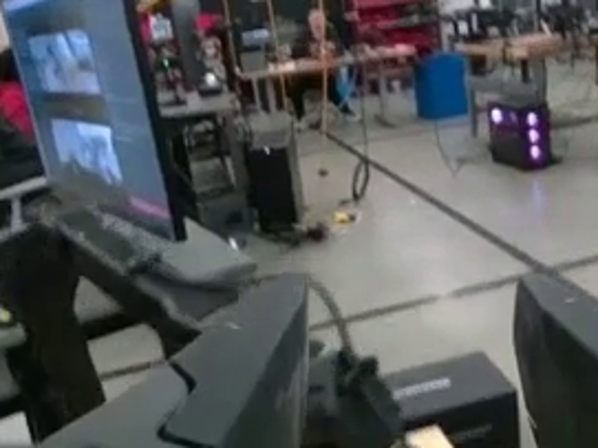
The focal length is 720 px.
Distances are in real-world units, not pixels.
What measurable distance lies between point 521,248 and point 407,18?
293.3 centimetres

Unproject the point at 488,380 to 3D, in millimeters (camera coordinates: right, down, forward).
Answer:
(600, 491, 2250)

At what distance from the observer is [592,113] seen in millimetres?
5542

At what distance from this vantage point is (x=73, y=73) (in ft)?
4.046

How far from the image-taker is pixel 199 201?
469.0 cm

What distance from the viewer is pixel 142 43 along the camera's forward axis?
3.249 feet

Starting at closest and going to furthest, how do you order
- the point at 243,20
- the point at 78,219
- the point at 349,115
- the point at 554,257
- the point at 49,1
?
1. the point at 78,219
2. the point at 49,1
3. the point at 554,257
4. the point at 243,20
5. the point at 349,115

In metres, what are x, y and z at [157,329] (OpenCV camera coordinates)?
(-0.106, 0.079, 0.557)

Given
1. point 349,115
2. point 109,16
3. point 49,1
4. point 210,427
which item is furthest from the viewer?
point 349,115

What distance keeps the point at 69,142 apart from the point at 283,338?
4.523 ft

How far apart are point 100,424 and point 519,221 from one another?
4.220 m

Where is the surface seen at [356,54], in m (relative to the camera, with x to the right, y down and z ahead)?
(0.482, -1.415, 5.864)

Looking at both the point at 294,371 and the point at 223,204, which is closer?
the point at 294,371

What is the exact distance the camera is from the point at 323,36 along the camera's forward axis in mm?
5715

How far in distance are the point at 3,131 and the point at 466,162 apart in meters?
3.310

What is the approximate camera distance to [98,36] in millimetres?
1079

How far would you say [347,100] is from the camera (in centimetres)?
627.3

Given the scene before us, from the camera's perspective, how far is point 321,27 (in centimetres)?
570.2

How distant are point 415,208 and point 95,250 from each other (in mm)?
4073

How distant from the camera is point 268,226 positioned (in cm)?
448.5

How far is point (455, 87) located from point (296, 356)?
647.1 centimetres

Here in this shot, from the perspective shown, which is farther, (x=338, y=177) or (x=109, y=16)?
(x=338, y=177)

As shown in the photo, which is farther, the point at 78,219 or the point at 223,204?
the point at 223,204
